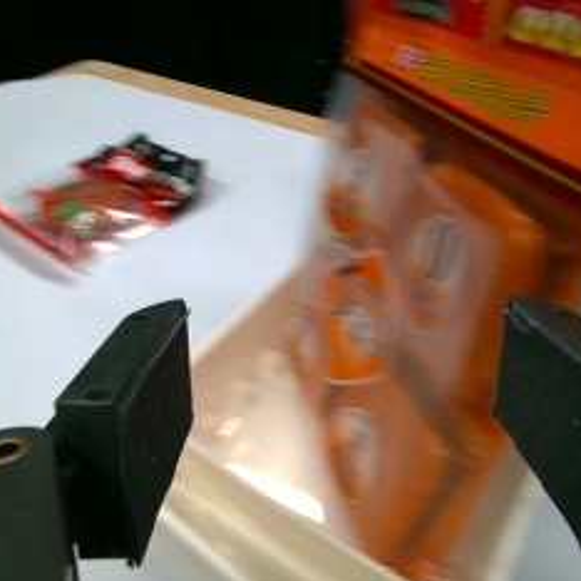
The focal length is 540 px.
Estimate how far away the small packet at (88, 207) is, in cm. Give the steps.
Actual size ≈ 14.5 cm
Endpoints: (23, 235), (197, 161)
Apparent size = √((197 - 23)² + (235 - 161)²) = 189 px
Distance from the camera = focal length · actual size / apparent size = 540 · 14.5 / 189 = 41.4 cm
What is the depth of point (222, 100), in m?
0.622
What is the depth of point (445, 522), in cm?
17.3
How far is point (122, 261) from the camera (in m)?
0.381
